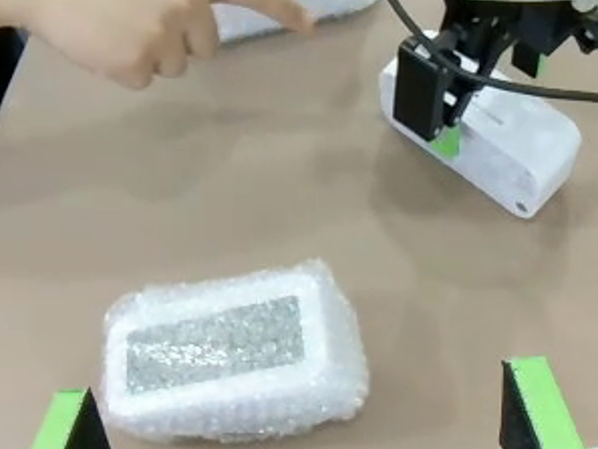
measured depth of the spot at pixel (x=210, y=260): 0.503 m.
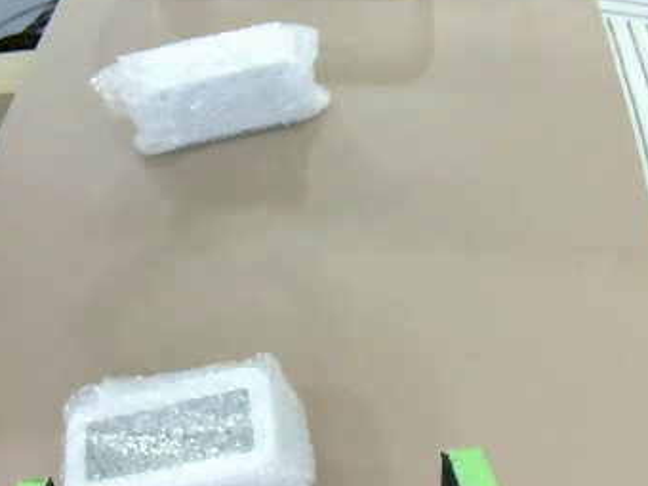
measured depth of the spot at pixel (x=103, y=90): 0.531 m.
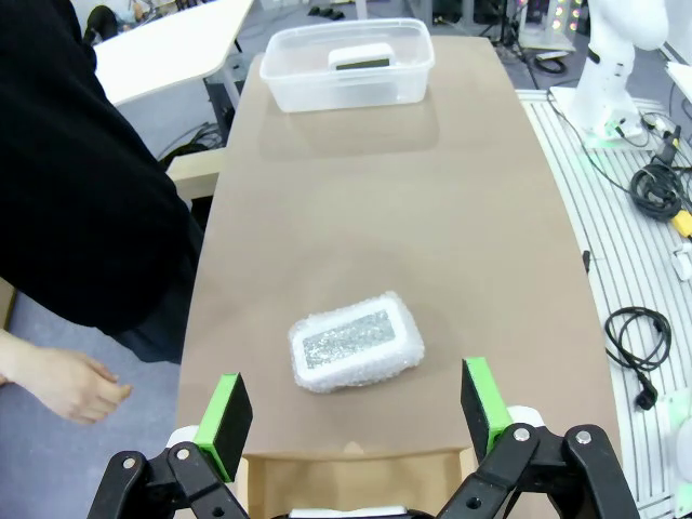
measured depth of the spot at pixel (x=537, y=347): 0.475 m.
